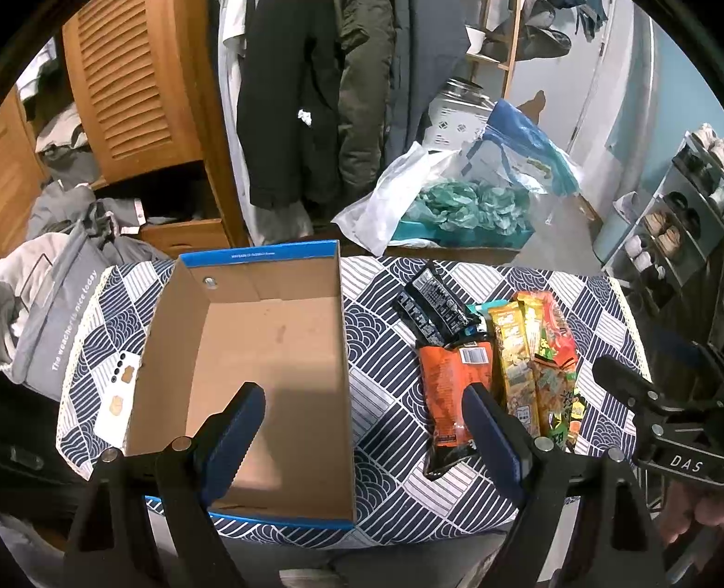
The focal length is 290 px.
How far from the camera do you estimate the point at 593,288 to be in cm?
44.0

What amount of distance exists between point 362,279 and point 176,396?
1.022ft

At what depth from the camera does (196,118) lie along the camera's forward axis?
48.1 cm

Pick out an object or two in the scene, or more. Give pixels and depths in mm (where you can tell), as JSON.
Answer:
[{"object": "wooden louvred wardrobe", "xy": [132, 88]}, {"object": "patterned tablecloth", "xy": [387, 440], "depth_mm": 292}, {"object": "shoe rack", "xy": [678, 213]}, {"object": "empty cardboard box", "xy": [271, 356], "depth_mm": 361}]

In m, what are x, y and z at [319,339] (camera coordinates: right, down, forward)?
(-0.057, 0.062, 0.378)

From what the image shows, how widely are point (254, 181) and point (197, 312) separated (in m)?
0.318

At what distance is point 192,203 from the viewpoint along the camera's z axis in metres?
0.859

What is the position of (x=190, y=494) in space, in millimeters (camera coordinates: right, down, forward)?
(-42, 49, 47)

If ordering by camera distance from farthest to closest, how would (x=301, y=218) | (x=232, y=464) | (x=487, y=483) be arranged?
(x=301, y=218), (x=487, y=483), (x=232, y=464)

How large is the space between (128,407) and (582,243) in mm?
1766

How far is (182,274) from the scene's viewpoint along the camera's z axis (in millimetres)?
330

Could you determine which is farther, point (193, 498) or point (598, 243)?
point (598, 243)

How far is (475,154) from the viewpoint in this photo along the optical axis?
53.9 centimetres

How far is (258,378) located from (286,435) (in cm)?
8.5

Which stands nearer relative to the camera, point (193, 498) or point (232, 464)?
point (193, 498)

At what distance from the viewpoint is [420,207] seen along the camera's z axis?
510 mm

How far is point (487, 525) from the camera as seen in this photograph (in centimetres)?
22.4

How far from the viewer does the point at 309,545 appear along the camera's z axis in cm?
21.8
